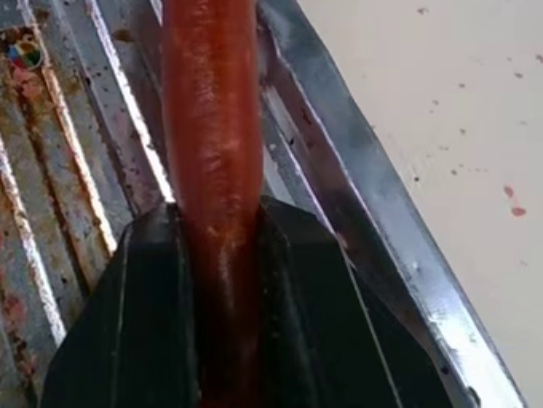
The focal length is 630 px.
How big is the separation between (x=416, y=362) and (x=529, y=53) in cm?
12.2

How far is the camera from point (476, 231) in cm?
13.4

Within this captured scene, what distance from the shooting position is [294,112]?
0.402 feet

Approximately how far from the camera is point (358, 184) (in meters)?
0.120

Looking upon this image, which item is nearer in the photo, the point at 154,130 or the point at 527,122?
the point at 154,130

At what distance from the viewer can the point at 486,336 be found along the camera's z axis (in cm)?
11.8

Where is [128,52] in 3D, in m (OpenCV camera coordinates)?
(-0.028, -0.029, 0.119)

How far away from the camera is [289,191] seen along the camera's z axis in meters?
0.117

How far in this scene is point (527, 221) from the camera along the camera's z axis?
0.463 feet

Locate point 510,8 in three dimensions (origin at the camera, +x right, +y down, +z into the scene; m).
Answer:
(0.061, -0.051, 0.169)

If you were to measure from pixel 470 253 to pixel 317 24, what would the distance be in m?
0.059

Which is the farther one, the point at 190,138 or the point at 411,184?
the point at 411,184

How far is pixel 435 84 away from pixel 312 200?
0.050 m

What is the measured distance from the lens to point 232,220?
90mm

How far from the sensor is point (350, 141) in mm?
123

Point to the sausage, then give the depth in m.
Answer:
(213,106), 0.095 m

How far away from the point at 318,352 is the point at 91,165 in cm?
6.0

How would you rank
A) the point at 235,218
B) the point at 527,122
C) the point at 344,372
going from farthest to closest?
1. the point at 527,122
2. the point at 235,218
3. the point at 344,372
